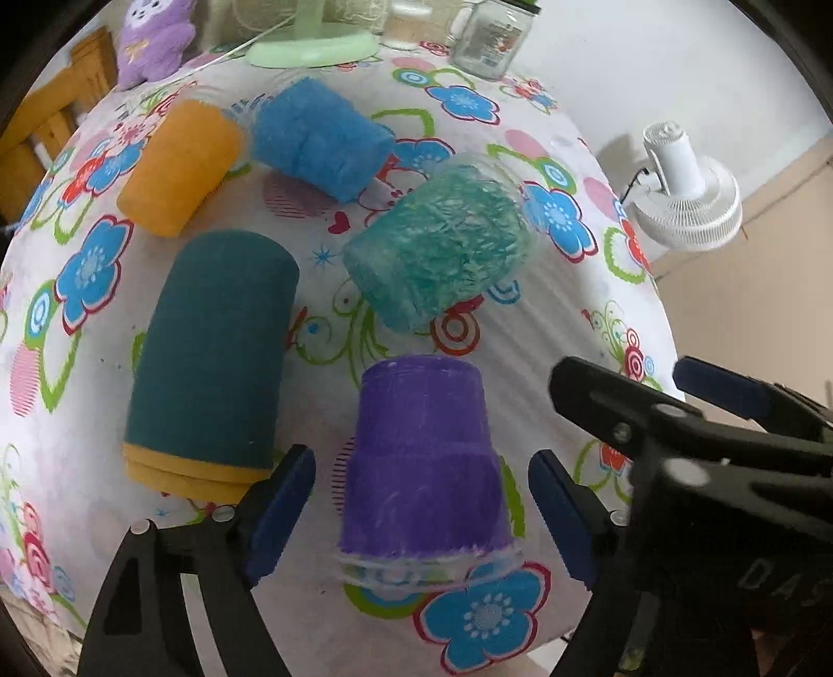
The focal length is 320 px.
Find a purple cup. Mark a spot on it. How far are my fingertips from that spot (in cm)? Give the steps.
Where the fingertips would meet: at (418, 446), depth ≈ 13.1 cm
Purple cup: at (423, 492), depth ≈ 9.6 cm
Forward = object depth - fingertip depth = 9.6 - 13.1 = -3.5 cm
Right of the fingertips ≈ 0.2 cm
Down from the fingertips ≈ 0.7 cm
Distance = sqrt(forward^2 + right^2 + down^2) = sqrt((-3.5)^2 + 0.2^2 + 0.7^2) = 3.6 cm
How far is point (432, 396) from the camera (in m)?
0.112
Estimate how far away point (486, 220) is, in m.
0.126
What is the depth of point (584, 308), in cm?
21.2
